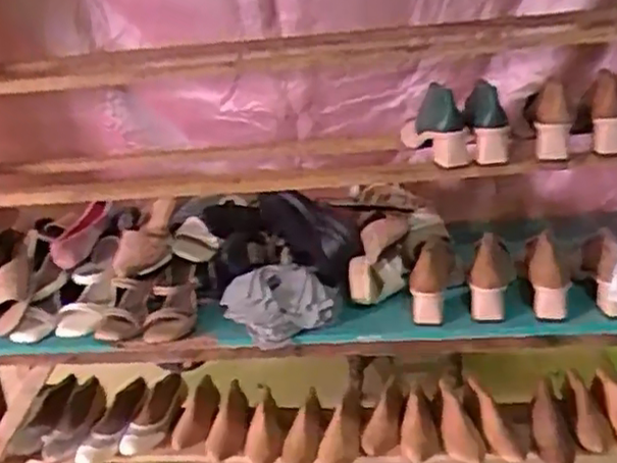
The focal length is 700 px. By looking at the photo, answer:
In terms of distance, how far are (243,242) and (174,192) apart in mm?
169

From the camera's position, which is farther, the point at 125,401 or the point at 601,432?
the point at 125,401

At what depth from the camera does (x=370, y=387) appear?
6.743 ft

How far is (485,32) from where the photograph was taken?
1.365 m

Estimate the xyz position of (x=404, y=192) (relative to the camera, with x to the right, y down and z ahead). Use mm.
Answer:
(184, -75, 1362)

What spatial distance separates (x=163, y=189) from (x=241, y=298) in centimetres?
28.9

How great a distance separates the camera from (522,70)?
1.537m

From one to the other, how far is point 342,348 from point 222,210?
431 mm

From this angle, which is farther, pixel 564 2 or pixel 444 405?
pixel 444 405

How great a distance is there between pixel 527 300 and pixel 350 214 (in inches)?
14.47

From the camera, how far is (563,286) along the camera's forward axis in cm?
122.9

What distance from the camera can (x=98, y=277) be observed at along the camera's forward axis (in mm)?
1361

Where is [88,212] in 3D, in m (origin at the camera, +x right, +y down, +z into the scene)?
(-0.470, -0.040, 1.480)

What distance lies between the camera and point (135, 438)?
1569 mm

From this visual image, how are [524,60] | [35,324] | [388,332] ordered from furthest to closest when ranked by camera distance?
[524,60] > [35,324] > [388,332]

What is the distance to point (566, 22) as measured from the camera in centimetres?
135.7

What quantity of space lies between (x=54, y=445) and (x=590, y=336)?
1.112m

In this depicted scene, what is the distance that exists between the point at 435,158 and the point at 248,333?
0.480 m

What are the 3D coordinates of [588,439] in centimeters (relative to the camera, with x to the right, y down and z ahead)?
(62.1, 46.0, 158.8)

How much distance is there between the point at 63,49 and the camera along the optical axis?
1.414m

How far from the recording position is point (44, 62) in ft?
4.583

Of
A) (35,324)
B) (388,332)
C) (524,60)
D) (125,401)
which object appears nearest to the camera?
(388,332)

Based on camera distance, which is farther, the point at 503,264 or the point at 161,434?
the point at 161,434
